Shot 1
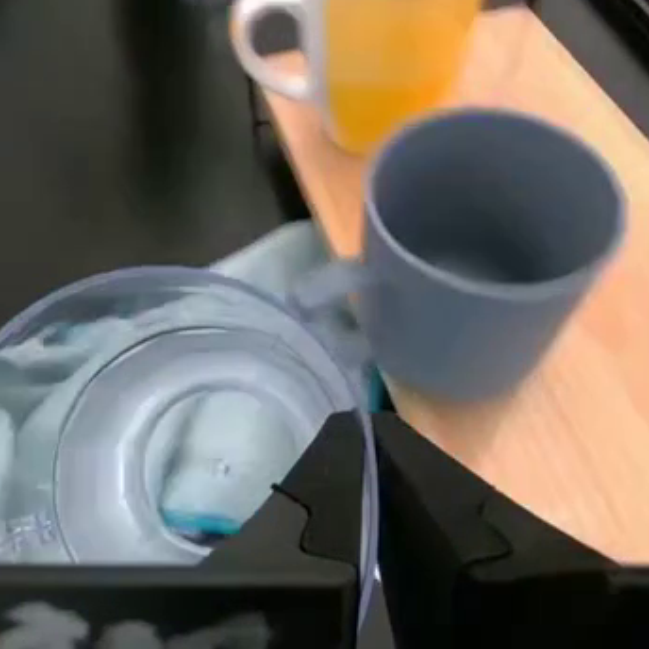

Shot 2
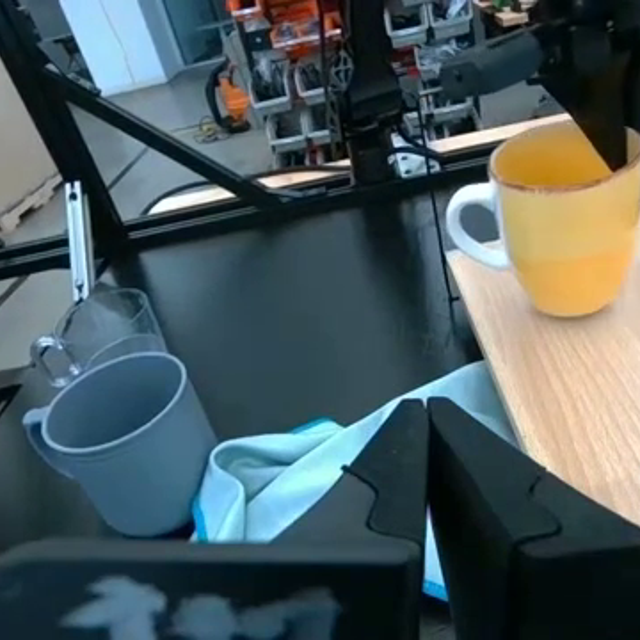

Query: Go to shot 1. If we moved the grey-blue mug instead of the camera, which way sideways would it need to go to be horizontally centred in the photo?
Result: Left
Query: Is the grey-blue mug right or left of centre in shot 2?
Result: Left
